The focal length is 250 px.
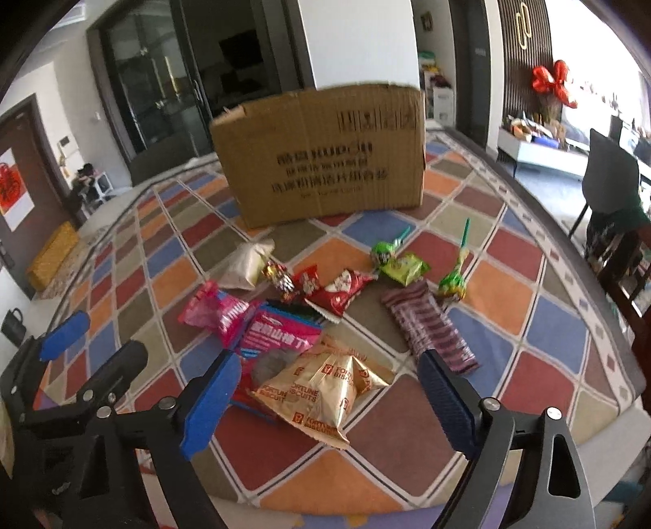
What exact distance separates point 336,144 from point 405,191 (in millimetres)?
101

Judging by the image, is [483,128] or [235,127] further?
[483,128]

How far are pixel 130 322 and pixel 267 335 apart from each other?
0.733 ft

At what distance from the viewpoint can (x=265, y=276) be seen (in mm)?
247

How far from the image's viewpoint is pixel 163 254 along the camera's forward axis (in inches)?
13.00

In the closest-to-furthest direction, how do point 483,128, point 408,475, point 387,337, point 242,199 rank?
point 408,475 < point 387,337 < point 242,199 < point 483,128

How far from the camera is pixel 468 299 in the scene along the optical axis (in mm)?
201

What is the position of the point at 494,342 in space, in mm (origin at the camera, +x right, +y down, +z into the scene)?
(135, 51, 168)

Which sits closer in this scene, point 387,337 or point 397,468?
point 397,468

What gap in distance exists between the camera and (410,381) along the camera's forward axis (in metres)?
0.16

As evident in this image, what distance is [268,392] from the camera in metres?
0.14

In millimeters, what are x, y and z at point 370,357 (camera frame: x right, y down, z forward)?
(32, 58, 184)

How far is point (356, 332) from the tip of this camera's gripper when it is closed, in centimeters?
7.4

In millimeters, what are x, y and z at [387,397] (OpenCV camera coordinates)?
(41, 82, 159)

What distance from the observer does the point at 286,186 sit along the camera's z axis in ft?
0.89

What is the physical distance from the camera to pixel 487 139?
2.02 metres

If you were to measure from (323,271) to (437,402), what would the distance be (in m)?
0.18

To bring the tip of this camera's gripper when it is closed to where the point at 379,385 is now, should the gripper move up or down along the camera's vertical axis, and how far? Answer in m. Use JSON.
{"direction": "down", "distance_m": 0.030}

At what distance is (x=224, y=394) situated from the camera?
3.49 inches

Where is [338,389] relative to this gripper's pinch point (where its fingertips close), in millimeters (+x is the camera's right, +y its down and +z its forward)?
(4, 24, 2)

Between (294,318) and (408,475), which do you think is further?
(294,318)

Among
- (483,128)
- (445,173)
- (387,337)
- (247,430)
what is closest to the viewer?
(247,430)

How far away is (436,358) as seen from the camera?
0.313 ft

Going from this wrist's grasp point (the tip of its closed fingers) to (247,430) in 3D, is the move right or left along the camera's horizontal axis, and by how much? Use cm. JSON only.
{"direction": "left", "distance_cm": 6.1}

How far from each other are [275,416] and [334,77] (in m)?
1.50

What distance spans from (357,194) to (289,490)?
293 millimetres

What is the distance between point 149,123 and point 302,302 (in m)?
2.05
